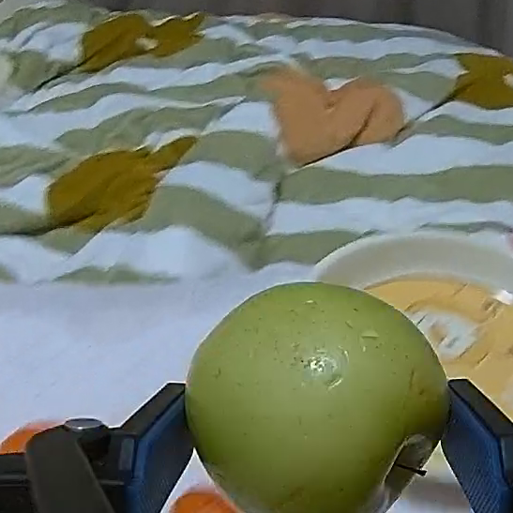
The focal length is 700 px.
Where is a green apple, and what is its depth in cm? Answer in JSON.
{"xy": [316, 399], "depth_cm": 12.3}
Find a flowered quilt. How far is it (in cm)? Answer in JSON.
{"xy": [45, 137], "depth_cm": 91.6}
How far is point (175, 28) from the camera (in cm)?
126.0
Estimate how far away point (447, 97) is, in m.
1.118
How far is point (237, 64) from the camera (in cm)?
113.1
